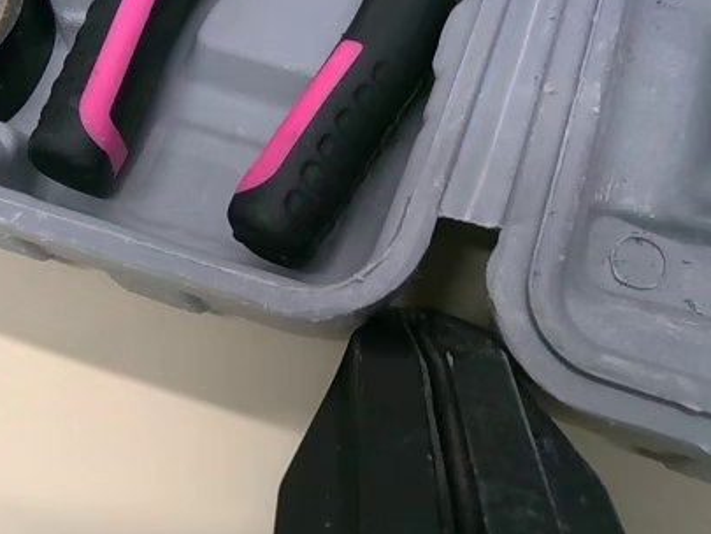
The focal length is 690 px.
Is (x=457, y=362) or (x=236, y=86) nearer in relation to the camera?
(x=457, y=362)

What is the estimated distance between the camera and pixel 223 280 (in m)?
0.079

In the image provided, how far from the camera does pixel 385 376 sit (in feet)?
0.252

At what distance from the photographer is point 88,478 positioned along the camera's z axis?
0.095 m

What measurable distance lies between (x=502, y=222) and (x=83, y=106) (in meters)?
0.057

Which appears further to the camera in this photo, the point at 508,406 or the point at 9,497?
the point at 9,497

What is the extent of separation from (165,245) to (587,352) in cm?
4.9

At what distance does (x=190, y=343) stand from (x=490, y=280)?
0.148ft

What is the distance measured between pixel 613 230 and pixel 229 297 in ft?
0.172

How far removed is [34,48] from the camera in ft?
0.352

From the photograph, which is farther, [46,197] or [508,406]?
[46,197]

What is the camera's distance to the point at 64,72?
0.096 m

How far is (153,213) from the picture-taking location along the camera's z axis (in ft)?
0.332

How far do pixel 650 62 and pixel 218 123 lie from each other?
0.067 meters

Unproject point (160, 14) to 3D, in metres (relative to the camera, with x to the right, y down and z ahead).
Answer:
(-0.029, -0.037, 0.101)

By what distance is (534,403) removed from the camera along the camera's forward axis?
0.075m

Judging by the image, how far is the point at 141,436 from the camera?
0.096 m

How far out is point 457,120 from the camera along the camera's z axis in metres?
0.088

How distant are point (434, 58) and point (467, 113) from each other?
13mm

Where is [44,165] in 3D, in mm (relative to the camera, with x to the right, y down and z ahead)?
(-43, -14, 95)

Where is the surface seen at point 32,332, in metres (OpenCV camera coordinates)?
(-0.047, 0.010, 0.101)
